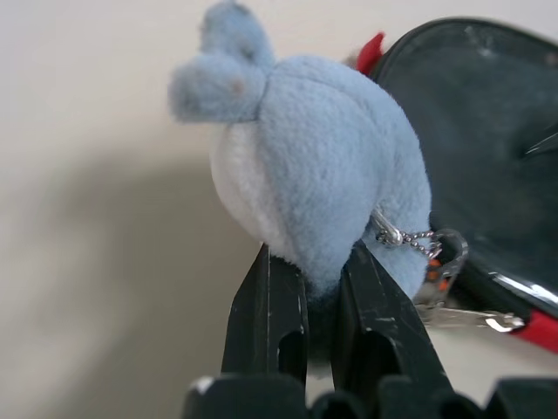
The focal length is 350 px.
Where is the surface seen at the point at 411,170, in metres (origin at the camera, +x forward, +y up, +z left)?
(0.090, 0.011, -0.035)

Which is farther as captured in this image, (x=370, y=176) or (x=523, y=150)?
(x=523, y=150)

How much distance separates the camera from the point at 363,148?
7.1 cm

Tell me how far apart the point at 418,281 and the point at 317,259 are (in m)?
0.045

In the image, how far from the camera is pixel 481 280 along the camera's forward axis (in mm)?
108

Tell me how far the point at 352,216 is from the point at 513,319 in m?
0.080

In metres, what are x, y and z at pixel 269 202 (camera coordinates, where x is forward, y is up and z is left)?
(0.068, 0.002, 0.002)

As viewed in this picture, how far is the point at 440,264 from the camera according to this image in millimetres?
107

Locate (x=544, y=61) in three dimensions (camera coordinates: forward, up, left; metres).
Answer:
(0.179, 0.081, -0.141)

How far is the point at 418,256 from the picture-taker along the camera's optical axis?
9.7 cm

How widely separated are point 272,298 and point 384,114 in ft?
0.161

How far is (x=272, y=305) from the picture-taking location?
6.2 cm

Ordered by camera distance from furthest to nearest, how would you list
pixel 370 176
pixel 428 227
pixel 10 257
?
pixel 10 257 → pixel 428 227 → pixel 370 176

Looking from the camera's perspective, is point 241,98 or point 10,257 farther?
point 10,257

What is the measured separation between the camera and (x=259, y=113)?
0.067 m

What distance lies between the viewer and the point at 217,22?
0.223ft

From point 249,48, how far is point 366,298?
0.179 feet

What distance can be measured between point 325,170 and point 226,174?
0.021 meters

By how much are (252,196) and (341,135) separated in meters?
0.021

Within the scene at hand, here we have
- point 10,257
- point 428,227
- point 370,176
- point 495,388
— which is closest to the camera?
point 495,388

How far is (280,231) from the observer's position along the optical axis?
0.068m

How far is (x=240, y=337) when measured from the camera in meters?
0.060
